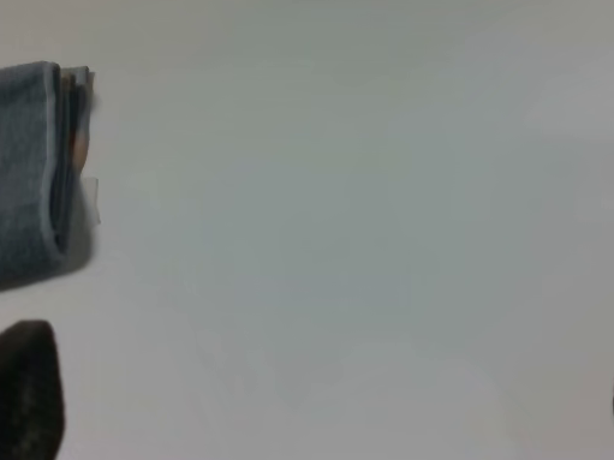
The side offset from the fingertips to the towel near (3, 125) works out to 7.9 inches to the left.
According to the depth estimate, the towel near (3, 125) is 19.6 inches from the camera.
